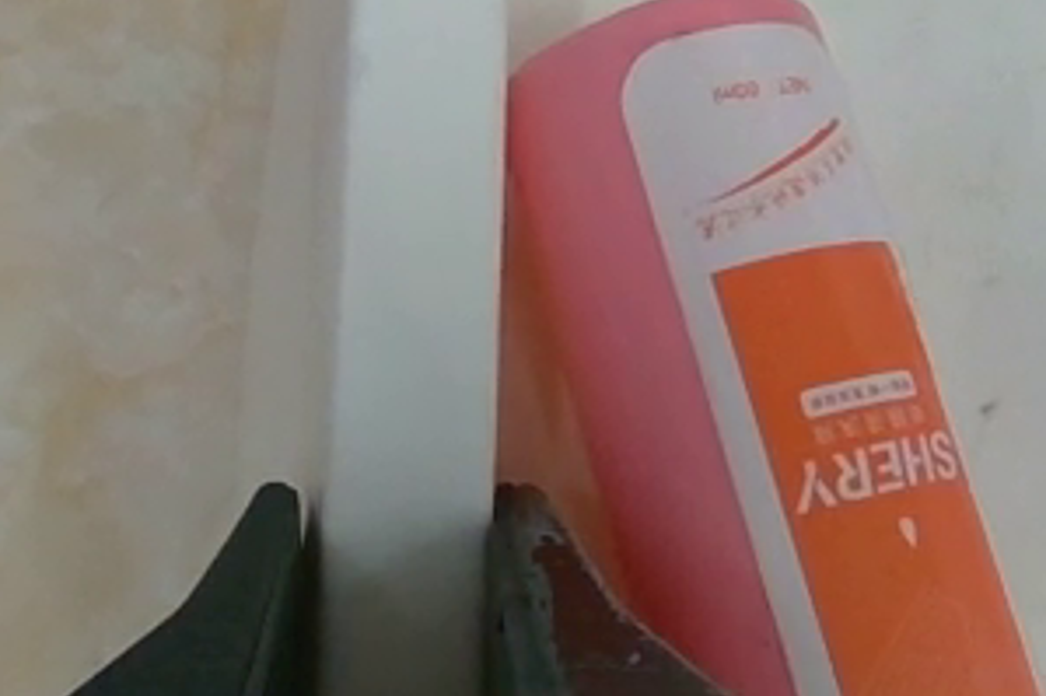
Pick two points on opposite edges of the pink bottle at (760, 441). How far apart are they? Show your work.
Actual size ≈ 3.4 cm
Edges: (605, 493), (936, 383)
Size in the image = √((936 - 605)² + (493 - 383)²) = 349 px
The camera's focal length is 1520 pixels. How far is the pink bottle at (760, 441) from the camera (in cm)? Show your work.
Depth = focal length × actual size / size in the image = 1520 × 3.4 / 349 = 14.8 cm
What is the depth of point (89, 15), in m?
0.42
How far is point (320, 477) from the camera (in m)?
0.13
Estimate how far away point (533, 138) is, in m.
0.15
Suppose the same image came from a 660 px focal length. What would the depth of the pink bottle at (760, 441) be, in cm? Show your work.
Depth = focal length × actual size / size in the image = 660 × 3.4 / 349 = 6.4 cm
